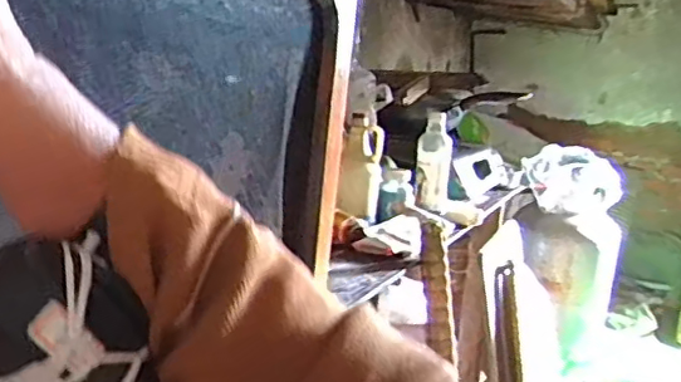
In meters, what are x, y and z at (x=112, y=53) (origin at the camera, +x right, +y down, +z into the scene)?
(-0.140, -0.085, 0.432)

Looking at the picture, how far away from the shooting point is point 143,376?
242 millimetres

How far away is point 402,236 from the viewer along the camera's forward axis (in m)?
1.16

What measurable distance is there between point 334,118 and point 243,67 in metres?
0.16

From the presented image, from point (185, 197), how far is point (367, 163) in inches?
40.88

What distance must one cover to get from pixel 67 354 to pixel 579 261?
240.4 centimetres

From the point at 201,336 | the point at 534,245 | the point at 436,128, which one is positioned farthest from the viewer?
the point at 534,245

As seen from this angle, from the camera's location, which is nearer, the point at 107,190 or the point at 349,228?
the point at 107,190

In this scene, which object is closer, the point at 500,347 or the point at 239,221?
the point at 239,221

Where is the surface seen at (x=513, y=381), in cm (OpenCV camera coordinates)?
(41.6, 45.8, 169.1)

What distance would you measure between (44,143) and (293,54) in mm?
416

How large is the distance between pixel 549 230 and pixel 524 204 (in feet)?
0.40

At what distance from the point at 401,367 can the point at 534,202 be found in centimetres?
220.8

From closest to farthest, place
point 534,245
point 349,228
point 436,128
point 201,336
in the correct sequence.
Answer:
point 201,336, point 349,228, point 436,128, point 534,245

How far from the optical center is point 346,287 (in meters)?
0.98

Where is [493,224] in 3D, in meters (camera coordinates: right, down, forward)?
(0.423, 0.092, 1.948)

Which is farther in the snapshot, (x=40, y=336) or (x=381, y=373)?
(x=381, y=373)

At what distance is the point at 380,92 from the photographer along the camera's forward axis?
1.52 m

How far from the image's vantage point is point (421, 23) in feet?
8.60

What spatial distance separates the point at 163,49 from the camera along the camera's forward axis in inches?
18.67

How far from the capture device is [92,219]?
0.24 metres

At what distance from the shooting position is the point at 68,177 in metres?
0.24

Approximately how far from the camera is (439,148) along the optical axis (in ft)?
4.49
